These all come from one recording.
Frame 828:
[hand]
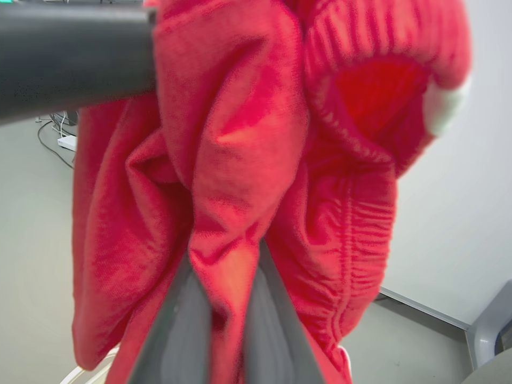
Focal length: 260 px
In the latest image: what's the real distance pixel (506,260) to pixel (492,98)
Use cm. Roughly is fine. 32 centimeters
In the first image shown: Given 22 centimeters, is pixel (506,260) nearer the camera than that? no
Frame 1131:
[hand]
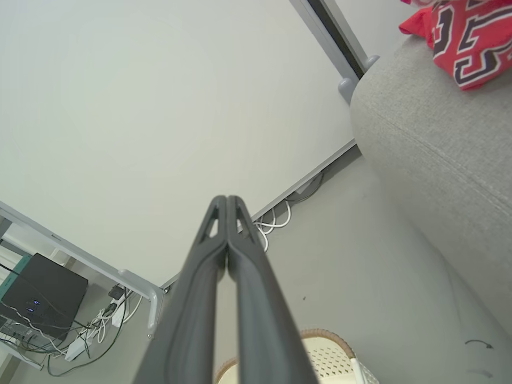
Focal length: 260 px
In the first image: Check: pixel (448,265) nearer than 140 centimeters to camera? yes
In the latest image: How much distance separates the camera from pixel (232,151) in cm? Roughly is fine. 75 centimeters
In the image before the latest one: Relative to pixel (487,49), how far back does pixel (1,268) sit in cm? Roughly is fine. 19 centimeters
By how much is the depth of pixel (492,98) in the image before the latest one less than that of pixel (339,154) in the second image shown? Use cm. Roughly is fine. 34 centimeters
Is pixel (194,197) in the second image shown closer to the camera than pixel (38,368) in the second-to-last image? no
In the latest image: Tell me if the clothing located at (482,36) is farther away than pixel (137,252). no
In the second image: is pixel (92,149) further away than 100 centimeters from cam no
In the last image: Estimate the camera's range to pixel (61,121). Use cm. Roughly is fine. 62 centimeters
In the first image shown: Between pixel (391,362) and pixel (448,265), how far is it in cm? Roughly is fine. 25 centimeters
